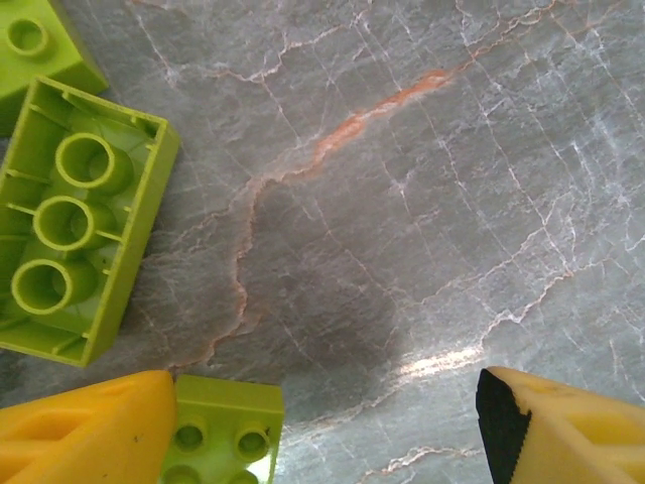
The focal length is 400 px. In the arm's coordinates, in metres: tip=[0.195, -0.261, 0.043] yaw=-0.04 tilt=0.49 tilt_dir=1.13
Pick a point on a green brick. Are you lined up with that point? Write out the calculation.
Green brick: pixel (225, 443)
Going straight down, the gripper lands at: (302, 351)
Error right in the image ≈ -0.023 m
Error up in the image ≈ -0.018 m
Image right, in the arm's axes = (cos(yaw), sin(yaw)) = (cos(-0.04), sin(-0.04)) = (0.999, -0.040)
Image up, in the arm's axes = (-sin(yaw), cos(yaw)) = (0.040, 0.999)
Move = error right × image right + error up × image up = -0.023 × (0.999, -0.040) + (-0.018) × (0.040, 0.999) = (-0.024, -0.017) m
New position = tip + move = (0.195, -0.261) + (-0.024, -0.017) = (0.171, -0.278) m
Distance to move = √((-0.024)² + (-0.017)²) = 0.029 m
Lined up (within 0.02 m)? 0.029 ≥ 0.02, so no
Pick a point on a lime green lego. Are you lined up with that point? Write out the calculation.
Lime green lego: pixel (86, 171)
Going straight down, the gripper lands at: (302, 351)
Error right in the image ≈ -0.058 m
Error up in the image ≈ 0.054 m
Image right, in the arm's axes = (cos(yaw), sin(yaw)) = (cos(-0.04), sin(-0.04)) = (0.999, -0.040)
Image up, in the arm's axes = (-sin(yaw), cos(yaw)) = (0.040, 0.999)
Move = error right × image right + error up × image up = -0.058 × (0.999, -0.040) + 0.054 × (0.040, 0.999) = (-0.056, 0.056) m
New position = tip + move = (0.195, -0.261) + (-0.056, 0.056) = (0.139, -0.205) m
Distance to move = √((-0.056)² + 0.056²) = 0.079 m
Lined up (within 0.02 m)? 0.079 ≥ 0.02, so no
